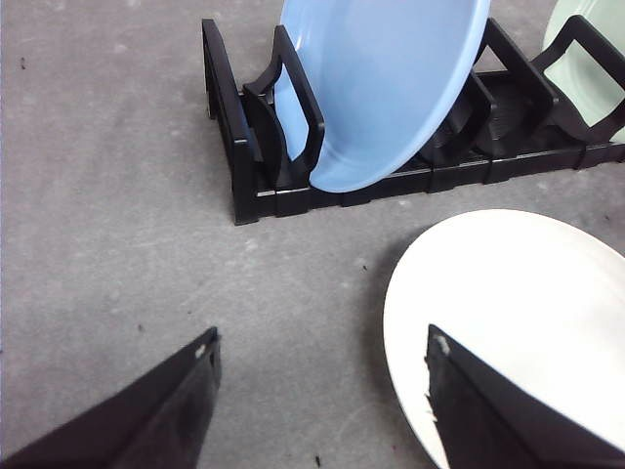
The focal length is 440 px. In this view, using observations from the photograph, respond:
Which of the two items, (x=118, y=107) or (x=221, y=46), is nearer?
(x=221, y=46)

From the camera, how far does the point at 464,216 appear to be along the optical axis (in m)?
0.32

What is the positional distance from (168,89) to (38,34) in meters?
0.13

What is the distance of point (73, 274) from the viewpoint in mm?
274

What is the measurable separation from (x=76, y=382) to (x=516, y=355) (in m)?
0.26

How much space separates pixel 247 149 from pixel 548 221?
22.2cm

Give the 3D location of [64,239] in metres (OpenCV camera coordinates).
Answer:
(-0.167, 0.004, 0.286)

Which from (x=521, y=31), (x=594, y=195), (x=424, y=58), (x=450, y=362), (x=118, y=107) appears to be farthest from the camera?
(x=521, y=31)

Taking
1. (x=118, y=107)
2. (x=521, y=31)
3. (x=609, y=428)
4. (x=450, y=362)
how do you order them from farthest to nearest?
(x=521, y=31)
(x=118, y=107)
(x=609, y=428)
(x=450, y=362)

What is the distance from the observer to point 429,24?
245 mm

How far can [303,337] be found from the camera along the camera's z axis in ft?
0.90

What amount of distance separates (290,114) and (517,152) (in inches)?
7.29

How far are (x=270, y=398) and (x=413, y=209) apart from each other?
178 millimetres

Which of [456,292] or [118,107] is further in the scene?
[118,107]

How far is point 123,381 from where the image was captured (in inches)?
9.60

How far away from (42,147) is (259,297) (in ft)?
0.65

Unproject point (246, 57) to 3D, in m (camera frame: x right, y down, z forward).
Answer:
(-0.074, -0.166, 0.419)

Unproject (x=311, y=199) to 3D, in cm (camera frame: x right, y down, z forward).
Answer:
(-1.0, -2.5, 31.8)

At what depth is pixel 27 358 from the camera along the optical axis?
24.3 cm

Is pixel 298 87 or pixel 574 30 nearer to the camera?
pixel 298 87

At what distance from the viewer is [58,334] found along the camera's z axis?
0.829 ft

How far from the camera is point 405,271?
286mm

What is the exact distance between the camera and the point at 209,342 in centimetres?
11.5
